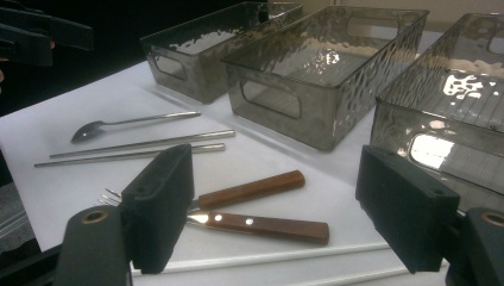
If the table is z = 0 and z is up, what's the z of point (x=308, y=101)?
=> about 5.8 cm
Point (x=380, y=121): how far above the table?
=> about 5.9 cm
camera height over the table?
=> about 18.9 cm
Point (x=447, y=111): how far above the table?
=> about 0.0 cm
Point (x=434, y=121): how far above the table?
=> about 7.4 cm
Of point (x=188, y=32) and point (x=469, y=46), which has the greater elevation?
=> point (x=188, y=32)
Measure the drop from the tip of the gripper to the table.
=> about 11.2 cm
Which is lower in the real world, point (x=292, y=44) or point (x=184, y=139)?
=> point (x=184, y=139)
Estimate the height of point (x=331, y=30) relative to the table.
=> about 3.8 cm
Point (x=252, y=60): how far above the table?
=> about 5.4 cm
